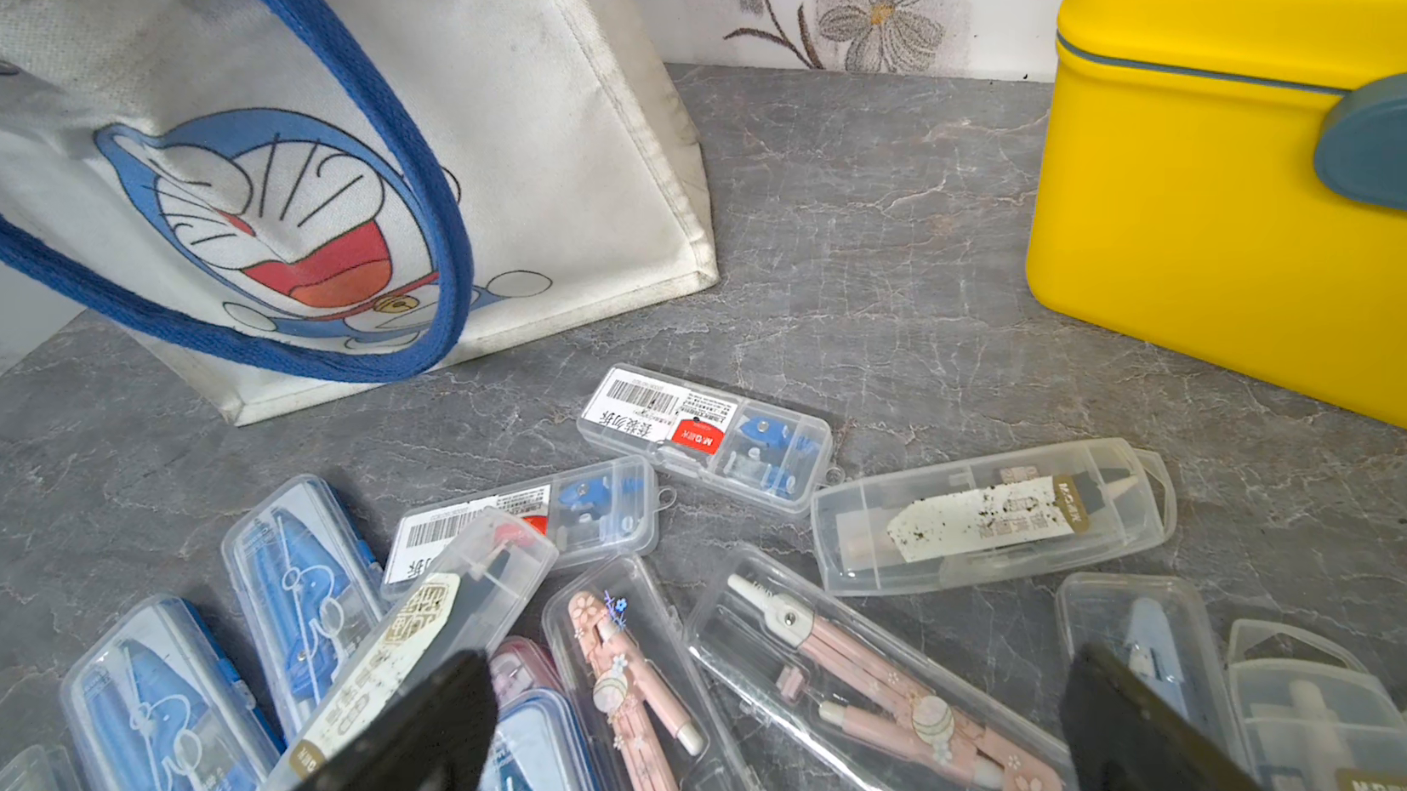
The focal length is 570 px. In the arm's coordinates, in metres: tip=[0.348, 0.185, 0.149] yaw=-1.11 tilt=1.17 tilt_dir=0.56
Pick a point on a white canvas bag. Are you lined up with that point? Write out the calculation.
White canvas bag: pixel (504, 88)
Spot straight below the gripper: (852, 789)
Error right in the picture ≈ -0.112 m
Error up in the picture ≈ 0.212 m
Picture right, in the arm's axes = (cos(yaw), sin(yaw)) = (cos(-1.11), sin(-1.11)) = (0.445, -0.896)
Picture up, in the arm's axes = (-sin(yaw), cos(yaw)) = (0.896, 0.445)
Move = error right × picture right + error up × picture up = -0.112 × (0.445, -0.896) + 0.212 × (0.896, 0.445) = (0.140, 0.195) m
Goal = tip + move = (0.348, 0.185) + (0.140, 0.195) = (0.488, 0.380) m
Length of the move = √(0.140² + 0.195²) = 0.240 m
Lined up (within 0.02 m)? 0.240 ≥ 0.02, so no
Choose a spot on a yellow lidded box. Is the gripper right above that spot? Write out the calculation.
Yellow lidded box: pixel (1263, 220)
Spot straight below the gripper: (852, 789)
Error right in the picture ≈ 0.155 m
Error up in the picture ≈ 0.135 m
Picture right, in the arm's axes = (cos(yaw), sin(yaw)) = (cos(-1.11), sin(-1.11)) = (0.445, -0.896)
Picture up, in the arm's axes = (-sin(yaw), cos(yaw)) = (0.896, 0.445)
Move = error right × picture right + error up × picture up = 0.155 × (0.445, -0.896) + 0.135 × (0.896, 0.445) = (0.190, -0.079) m
Goal = tip + move = (0.348, 0.185) + (0.190, -0.079) = (0.538, 0.106) m
Length of the move = √(0.190² + (-0.079)²) = 0.206 m
Lined up (within 0.02 m)? 0.206 ≥ 0.02, so no
